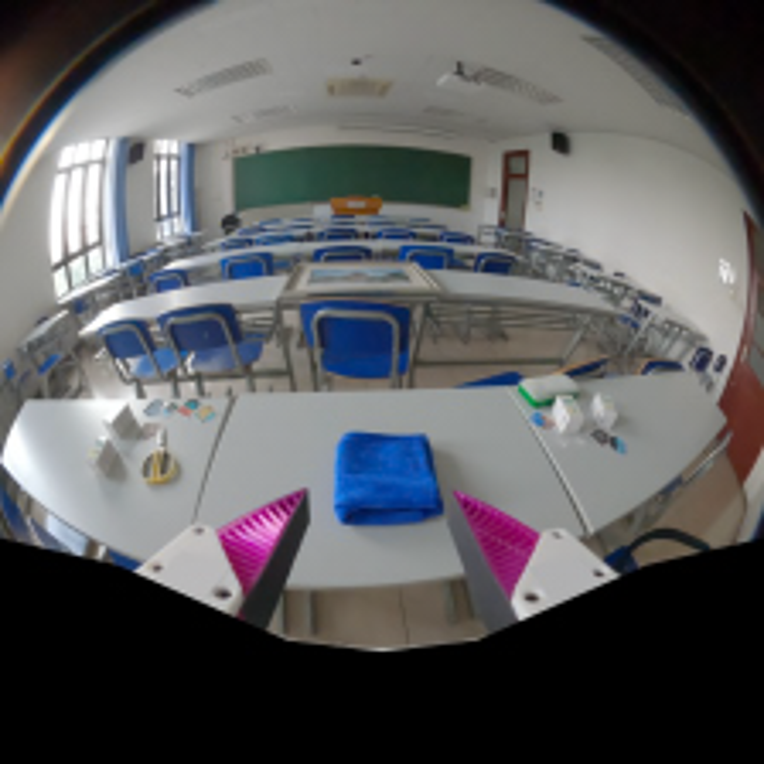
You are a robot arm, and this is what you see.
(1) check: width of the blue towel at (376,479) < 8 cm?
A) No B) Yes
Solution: A
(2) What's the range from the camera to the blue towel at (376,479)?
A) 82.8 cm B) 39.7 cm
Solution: B
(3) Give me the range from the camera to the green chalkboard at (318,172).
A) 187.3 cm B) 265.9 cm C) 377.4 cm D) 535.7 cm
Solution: D
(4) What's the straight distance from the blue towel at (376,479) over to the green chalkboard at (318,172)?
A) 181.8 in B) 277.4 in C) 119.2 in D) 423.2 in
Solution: B
